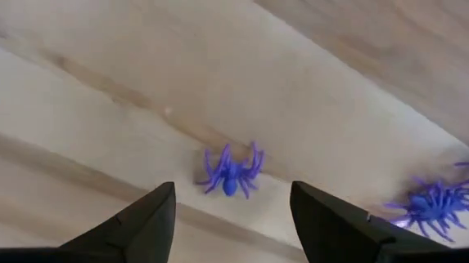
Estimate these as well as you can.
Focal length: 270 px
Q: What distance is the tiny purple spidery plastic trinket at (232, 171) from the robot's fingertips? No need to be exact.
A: About 1 centimetre.
